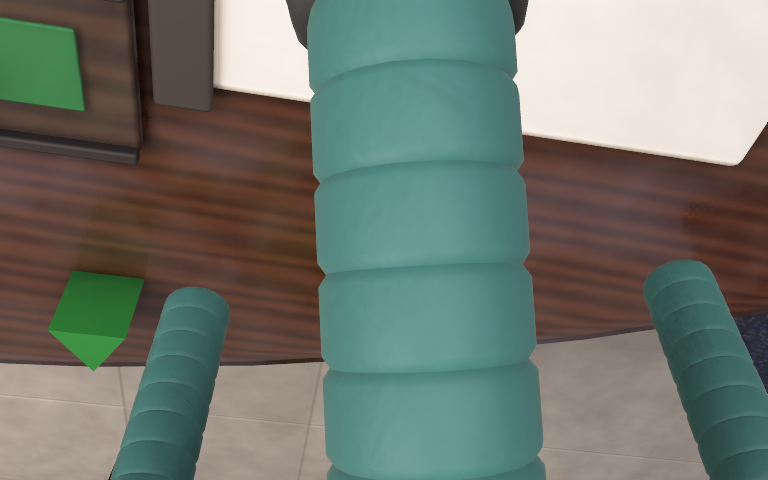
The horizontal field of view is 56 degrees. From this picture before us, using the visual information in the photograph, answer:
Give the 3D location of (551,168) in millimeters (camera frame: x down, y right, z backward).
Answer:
(-41, 97, -417)

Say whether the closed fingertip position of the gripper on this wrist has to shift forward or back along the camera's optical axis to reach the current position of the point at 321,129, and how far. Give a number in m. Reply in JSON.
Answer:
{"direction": "back", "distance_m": 0.088}

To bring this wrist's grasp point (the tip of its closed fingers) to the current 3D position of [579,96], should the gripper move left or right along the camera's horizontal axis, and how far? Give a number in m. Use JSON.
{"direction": "right", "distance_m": 0.092}

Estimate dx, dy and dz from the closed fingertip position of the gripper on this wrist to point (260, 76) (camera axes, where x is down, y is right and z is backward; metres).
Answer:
(-0.072, -0.069, -0.229)

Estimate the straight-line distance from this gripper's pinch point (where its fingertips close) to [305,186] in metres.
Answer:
0.301

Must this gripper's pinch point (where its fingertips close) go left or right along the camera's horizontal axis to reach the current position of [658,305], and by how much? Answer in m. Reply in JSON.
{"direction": "right", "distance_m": 0.046}

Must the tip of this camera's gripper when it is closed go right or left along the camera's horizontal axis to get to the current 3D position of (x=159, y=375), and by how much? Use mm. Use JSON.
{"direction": "left", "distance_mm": 49}

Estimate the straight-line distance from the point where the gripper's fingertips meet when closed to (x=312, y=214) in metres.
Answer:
0.316

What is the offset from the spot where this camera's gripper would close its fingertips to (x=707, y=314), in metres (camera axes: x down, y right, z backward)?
(0.024, 0.052, -0.001)

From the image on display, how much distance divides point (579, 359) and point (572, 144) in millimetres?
1483

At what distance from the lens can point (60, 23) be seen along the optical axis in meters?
0.343

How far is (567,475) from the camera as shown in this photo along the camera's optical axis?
2.219m

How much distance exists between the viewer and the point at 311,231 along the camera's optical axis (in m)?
0.454

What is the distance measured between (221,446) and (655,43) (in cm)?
198.7

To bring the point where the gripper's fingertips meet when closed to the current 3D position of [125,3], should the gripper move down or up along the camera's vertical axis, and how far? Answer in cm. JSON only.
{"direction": "up", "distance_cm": 10.0}

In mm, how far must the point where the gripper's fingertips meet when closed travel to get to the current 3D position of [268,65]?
246

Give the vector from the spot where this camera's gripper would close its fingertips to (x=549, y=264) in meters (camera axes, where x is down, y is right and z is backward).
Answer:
(0.026, 0.101, -0.342)

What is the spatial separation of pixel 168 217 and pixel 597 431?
183.7 cm

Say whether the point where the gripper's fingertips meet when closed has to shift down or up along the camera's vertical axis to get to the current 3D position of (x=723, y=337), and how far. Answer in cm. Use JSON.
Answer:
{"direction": "down", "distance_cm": 2.8}

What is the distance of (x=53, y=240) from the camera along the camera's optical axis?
461 mm
